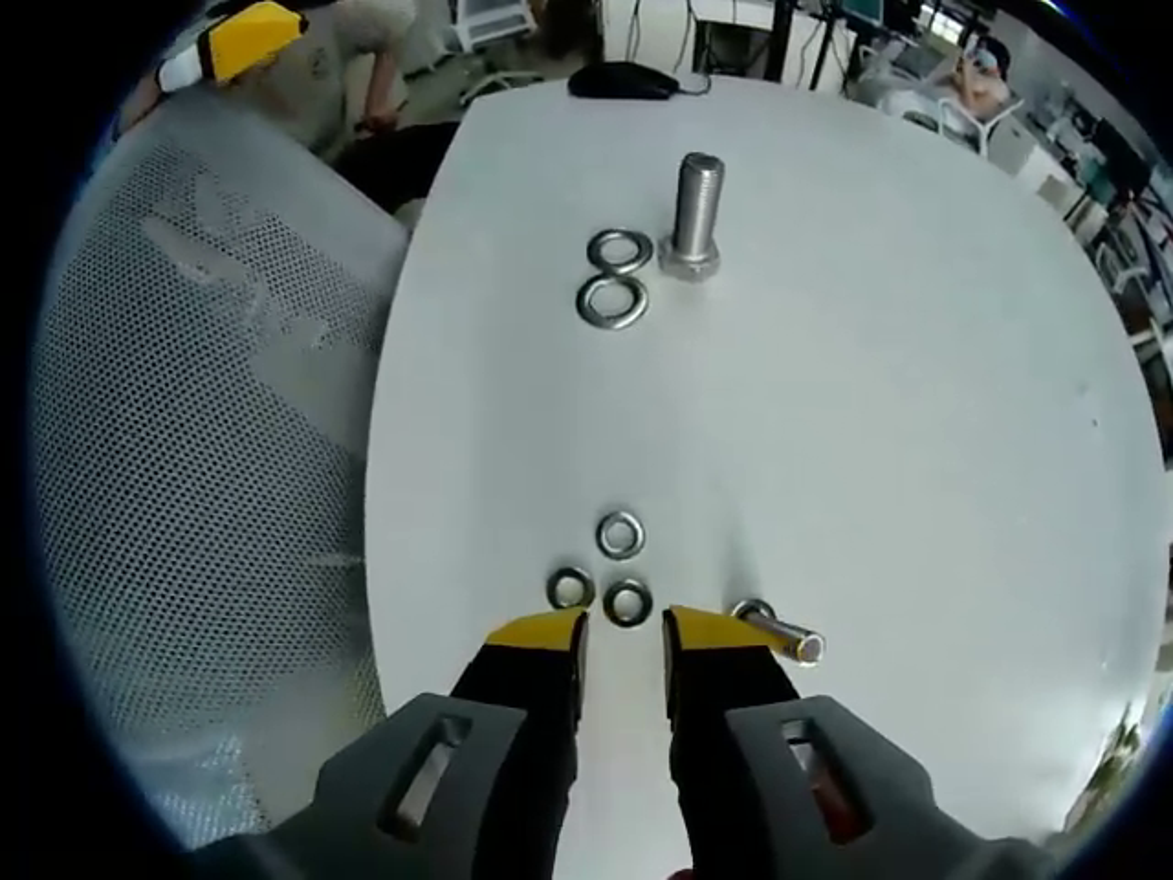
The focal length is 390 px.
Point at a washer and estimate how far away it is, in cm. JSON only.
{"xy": [629, 585], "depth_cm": 14.4}
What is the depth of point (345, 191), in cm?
17.1
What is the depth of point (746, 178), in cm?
22.0
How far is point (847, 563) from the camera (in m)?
0.140
